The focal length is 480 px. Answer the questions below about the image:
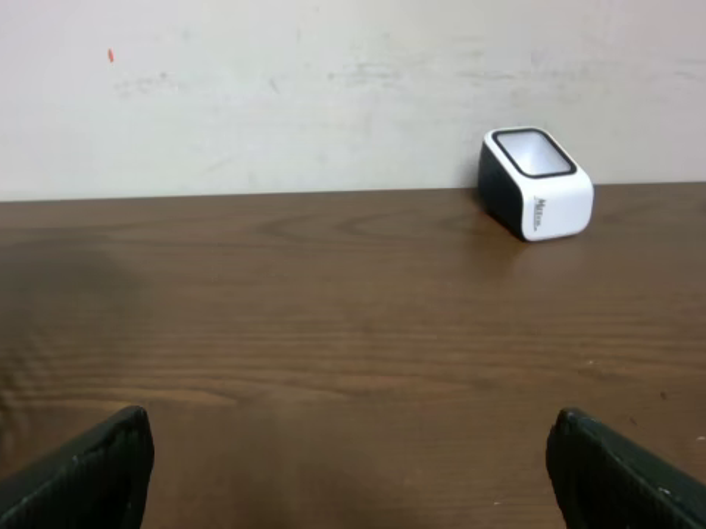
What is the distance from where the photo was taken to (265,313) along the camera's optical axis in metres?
0.396

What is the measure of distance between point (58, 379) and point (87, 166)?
33.7cm

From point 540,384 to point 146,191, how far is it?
0.501 metres

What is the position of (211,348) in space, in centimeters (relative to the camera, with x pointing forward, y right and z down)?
(35.8, -10.7, 6.4)

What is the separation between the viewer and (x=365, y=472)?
0.272m

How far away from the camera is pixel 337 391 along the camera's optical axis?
32.3cm

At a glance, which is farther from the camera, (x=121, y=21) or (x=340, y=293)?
(x=121, y=21)

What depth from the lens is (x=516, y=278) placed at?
44.6 cm

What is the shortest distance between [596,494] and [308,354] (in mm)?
288

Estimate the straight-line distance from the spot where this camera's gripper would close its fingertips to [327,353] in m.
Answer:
0.264

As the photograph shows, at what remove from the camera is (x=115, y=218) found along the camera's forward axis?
0.544m

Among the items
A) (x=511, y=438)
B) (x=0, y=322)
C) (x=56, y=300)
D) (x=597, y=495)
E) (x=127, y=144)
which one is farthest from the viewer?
(x=127, y=144)

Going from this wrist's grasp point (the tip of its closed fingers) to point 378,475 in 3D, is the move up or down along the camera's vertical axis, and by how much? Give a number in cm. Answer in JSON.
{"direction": "down", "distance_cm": 8.6}

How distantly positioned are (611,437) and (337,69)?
20.93 inches

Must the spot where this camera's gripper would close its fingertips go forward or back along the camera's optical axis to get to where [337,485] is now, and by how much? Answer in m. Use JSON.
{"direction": "forward", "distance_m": 0.169}

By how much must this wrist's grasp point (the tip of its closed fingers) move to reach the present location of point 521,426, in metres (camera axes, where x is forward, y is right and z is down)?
(0.205, 0.108, 0.068)

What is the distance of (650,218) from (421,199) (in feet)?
0.872

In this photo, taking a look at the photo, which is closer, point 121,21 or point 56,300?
point 56,300

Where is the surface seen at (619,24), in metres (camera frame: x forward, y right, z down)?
(0.545, 0.305, -0.275)

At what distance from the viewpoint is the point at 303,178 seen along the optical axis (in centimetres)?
60.4

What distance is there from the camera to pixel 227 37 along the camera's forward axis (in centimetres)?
51.7

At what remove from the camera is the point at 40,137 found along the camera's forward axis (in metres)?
0.553

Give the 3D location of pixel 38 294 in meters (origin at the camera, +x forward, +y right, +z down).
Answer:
(0.416, -0.278, 0.027)

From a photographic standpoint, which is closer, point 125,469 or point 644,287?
point 125,469

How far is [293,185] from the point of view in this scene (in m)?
0.607

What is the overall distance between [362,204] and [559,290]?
249 mm

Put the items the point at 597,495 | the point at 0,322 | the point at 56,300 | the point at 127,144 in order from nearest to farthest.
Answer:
the point at 597,495
the point at 0,322
the point at 56,300
the point at 127,144
